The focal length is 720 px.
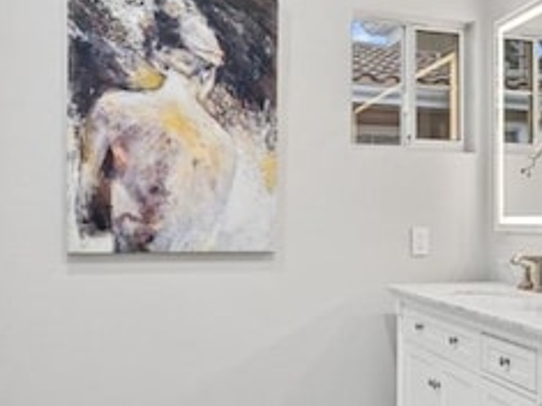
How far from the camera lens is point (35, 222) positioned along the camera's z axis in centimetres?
299

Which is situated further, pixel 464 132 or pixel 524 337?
pixel 464 132

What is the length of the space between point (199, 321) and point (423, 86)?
59.2 inches

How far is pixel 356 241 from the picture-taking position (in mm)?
3221

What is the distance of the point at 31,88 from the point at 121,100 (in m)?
0.33

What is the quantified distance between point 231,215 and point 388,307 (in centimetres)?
83

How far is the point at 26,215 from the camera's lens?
2.99m

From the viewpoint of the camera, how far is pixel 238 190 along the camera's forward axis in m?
3.08

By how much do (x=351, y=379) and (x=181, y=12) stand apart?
1.73m

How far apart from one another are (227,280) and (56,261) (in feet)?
2.17

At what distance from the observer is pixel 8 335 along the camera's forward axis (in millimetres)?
2961

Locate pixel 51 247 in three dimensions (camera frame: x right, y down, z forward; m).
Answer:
(-0.83, 0.18, 3.00)

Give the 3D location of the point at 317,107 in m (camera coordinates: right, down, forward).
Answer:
(0.22, -0.42, 3.21)

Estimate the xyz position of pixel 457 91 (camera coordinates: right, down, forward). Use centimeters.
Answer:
(92, -55, 344)

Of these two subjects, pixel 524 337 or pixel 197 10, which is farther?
pixel 197 10

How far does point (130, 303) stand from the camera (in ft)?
9.96

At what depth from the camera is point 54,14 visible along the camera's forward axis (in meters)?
3.03

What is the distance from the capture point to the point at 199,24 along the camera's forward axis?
3.09m

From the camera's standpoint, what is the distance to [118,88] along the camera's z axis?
119 inches

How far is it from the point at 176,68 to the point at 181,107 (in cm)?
16
